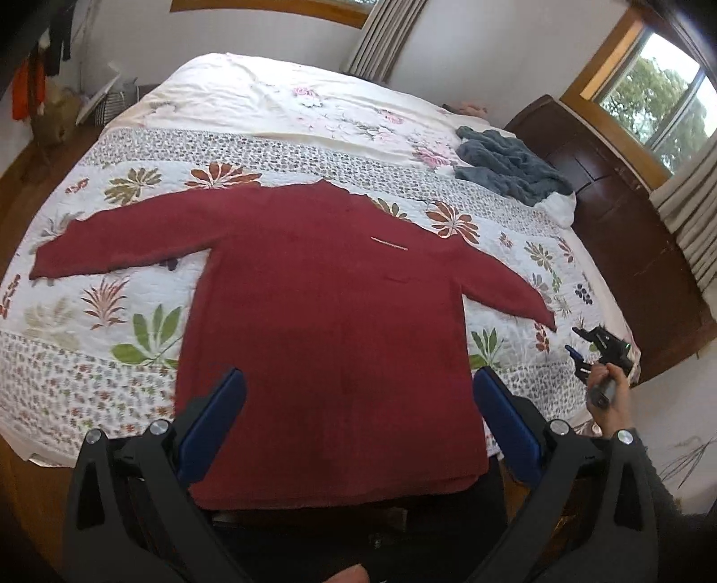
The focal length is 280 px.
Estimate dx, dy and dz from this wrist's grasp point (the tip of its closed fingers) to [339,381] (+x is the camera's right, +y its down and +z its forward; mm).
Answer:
(-30, 85, 241)

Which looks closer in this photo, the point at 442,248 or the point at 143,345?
the point at 143,345

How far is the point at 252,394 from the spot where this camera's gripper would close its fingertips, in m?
0.25

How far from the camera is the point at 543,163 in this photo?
104.2cm

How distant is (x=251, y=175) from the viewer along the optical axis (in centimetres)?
54.6

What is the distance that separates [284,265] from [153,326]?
22.9cm

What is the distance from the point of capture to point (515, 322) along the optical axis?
23.25 inches

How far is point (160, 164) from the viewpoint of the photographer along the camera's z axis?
1.485 ft

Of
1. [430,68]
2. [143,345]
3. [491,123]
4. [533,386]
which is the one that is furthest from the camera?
[491,123]

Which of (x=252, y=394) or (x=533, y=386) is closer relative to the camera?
(x=252, y=394)

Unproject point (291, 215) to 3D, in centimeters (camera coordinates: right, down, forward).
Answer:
(-13.3, -15.3, 50.1)

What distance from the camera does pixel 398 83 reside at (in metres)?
1.60

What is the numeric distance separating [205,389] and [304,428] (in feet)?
0.44

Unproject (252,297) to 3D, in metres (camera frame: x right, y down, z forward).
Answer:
(-0.159, 0.002, 0.384)

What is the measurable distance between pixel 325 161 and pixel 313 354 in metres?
0.52

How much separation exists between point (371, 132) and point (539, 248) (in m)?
0.74

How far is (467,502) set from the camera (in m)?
0.32

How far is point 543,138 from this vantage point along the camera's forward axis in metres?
1.26

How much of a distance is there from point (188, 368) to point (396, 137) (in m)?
0.99

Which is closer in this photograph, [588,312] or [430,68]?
[588,312]

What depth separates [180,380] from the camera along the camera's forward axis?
0.28 m

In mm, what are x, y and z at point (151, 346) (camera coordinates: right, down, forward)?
(-281, 68, 287)

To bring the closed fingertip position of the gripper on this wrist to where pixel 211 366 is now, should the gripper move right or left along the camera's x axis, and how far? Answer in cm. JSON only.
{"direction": "left", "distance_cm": 19.0}

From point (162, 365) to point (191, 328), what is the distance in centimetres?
6.5

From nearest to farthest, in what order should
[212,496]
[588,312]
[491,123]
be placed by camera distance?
[212,496] < [588,312] < [491,123]

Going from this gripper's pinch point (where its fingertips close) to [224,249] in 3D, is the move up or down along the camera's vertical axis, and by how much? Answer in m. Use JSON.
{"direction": "up", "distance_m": 0.109}

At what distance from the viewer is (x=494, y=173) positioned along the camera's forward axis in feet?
3.19
